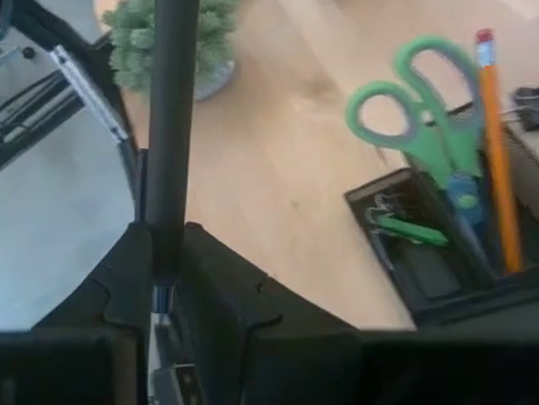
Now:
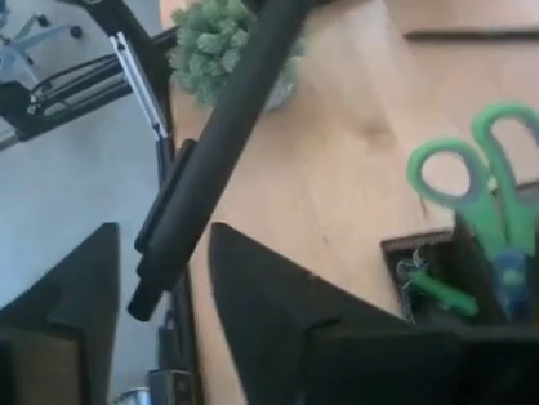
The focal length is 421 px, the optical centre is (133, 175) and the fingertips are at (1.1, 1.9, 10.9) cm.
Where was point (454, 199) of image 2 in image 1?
[396, 139]
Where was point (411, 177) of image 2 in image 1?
[352, 126]
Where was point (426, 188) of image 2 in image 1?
[369, 134]
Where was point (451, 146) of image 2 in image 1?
[381, 88]
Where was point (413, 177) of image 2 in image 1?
[353, 126]
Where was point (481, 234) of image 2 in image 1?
[429, 166]
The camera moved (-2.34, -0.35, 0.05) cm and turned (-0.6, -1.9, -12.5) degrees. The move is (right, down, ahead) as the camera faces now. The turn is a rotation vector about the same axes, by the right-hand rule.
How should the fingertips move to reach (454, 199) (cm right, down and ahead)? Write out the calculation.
In image 1: (396, 139)
Lens distortion: small
Without the rotation = (396, 139) rotated by (0.6, 1.9, 12.5) degrees = (418, 194)
Shift in x = 418 - 454 = -36 px
Pixels from centre = 418 - 133 = 285 px
Depth = (focal length * move right - pixels from centre * move ahead) / shift = (421 * (-2.34) - 285 * 0.05) / (-36) = (-985.14 - 14.25) / (-36) = -999.39 / (-36) = 27.8 cm
Right of the camera ~ 21.5 cm
Down from the camera ~ 1.6 cm
From the fingertips = (right, down, depth) - fingertips = (21.5, 1.6, 27.8) - (1.1, 1.9, 10.9) = (20.4, -0.3, 16.9) cm
Is that point where the fingertips would close? no
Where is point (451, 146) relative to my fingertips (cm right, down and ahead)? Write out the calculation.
In image 1: (381, 88)
Lens distortion: small
Without the rotation = (381, 88) rotated by (0.6, 1.9, 12.5) degrees = (414, 140)
Shift in x = 414 - 451 = -37 px
Pixels from centre = 414 - 133 = 281 px
Depth = (focal length * move right - pixels from centre * move ahead) / shift = (421 * (-2.34) - 281 * 0.05) / (-37) = (-985.14 - 14.05) / (-37) = -999.19 / (-37) = 27.0 cm
Right of the camera ~ 20.7 cm
Down from the camera ~ -1.9 cm
From the fingertips = (right, down, depth) - fingertips = (20.7, -1.9, 27.0) - (1.1, 1.9, 10.9) = (19.6, -3.8, 16.1) cm
Is that point where the fingertips would close? no
